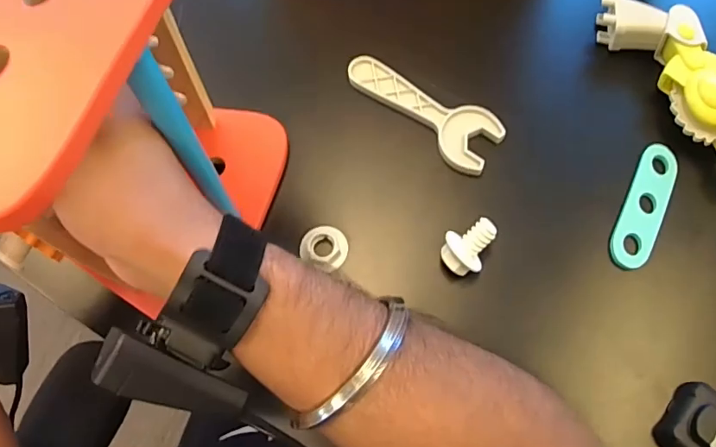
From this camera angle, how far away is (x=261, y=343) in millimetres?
226

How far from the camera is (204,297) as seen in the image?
0.21 metres

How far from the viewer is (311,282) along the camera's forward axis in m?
0.23

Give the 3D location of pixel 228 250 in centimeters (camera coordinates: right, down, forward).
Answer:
(-5.3, 1.2, 21.7)

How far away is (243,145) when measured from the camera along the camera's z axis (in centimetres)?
38.4

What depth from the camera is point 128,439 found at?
3.174 feet

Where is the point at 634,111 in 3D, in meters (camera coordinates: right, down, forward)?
(0.287, -0.094, 0.481)

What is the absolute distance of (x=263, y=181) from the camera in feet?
1.25

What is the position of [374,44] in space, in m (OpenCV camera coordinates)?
(0.025, -0.208, 0.607)

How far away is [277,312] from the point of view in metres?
0.22

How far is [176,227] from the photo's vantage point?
21.0cm

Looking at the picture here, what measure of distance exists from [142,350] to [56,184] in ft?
0.36

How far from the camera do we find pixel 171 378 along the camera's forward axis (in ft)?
0.74
